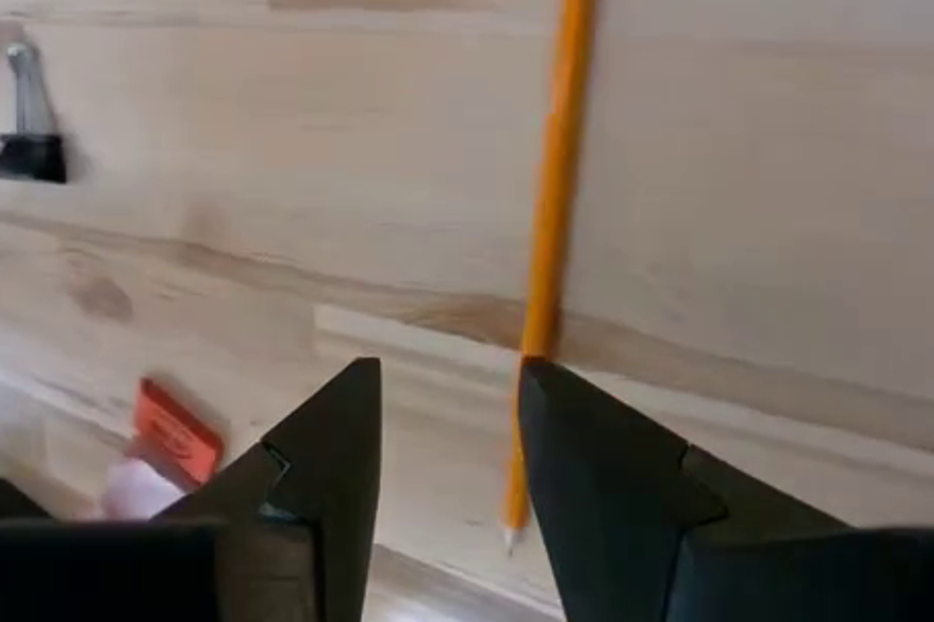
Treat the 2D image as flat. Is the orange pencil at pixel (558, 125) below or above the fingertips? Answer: above
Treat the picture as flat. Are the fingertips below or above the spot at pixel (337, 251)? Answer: below
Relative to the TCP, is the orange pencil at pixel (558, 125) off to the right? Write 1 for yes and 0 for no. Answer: 1
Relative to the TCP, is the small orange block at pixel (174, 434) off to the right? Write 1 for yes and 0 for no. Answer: 0
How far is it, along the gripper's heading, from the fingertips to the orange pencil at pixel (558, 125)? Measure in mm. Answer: approx. 83 millimetres
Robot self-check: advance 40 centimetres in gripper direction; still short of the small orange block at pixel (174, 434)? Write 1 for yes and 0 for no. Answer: 0
